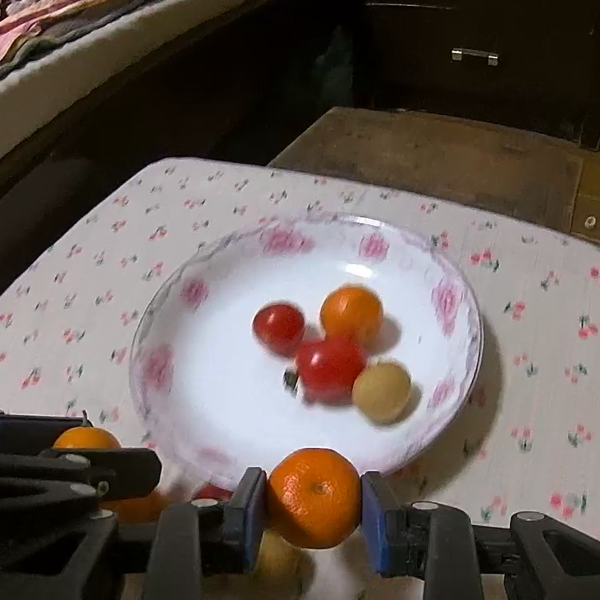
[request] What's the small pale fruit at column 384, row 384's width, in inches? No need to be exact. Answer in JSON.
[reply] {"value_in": 1}
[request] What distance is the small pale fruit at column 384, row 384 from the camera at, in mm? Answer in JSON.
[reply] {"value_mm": 226}
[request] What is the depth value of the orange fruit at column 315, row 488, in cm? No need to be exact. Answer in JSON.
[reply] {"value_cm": 14}
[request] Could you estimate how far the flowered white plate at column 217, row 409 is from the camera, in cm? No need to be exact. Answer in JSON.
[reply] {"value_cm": 26}
